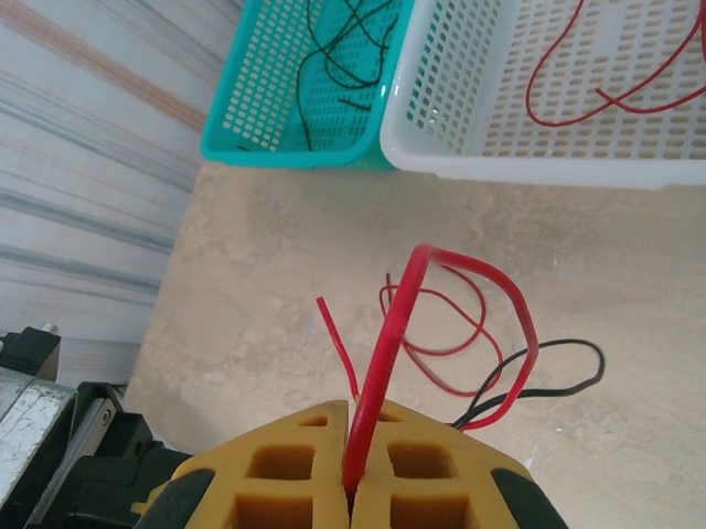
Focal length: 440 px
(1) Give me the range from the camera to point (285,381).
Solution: 495 mm or so.
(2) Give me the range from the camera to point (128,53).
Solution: 657 mm or so.
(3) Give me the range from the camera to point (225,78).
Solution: 527 mm or so.
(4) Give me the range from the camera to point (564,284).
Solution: 349 mm or so.
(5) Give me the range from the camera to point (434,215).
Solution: 434 mm or so.
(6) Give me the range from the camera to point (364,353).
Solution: 443 mm or so.
